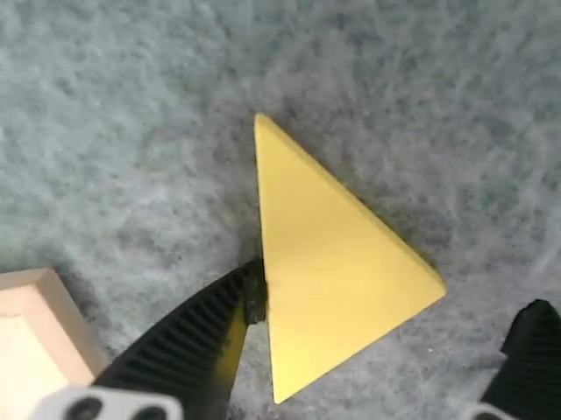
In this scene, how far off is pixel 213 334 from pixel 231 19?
0.070m

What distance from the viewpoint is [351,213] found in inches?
3.90

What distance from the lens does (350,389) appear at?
137 mm

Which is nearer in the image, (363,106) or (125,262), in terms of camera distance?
(363,106)

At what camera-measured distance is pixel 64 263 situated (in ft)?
0.371

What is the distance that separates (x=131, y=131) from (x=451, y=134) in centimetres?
7.6

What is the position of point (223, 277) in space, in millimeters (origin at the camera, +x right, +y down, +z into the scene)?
(-18, 19, 109)

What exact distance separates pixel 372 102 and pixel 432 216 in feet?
0.115

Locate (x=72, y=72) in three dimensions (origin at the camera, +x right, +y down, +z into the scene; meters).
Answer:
(-0.049, -0.031, 0.089)

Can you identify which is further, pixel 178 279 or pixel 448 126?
pixel 178 279

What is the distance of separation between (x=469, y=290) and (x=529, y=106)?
54 millimetres

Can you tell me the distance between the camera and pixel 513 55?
0.086 m

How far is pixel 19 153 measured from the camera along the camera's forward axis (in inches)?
3.87

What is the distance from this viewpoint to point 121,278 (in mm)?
115

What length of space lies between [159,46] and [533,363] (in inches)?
4.14

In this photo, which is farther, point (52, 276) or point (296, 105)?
point (52, 276)

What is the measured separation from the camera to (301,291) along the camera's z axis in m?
0.110

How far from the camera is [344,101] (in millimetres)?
91

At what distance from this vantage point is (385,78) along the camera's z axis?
8.9 centimetres

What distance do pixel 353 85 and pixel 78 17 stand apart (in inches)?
2.39

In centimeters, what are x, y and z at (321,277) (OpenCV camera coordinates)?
(0.9, 1.8, 10.8)
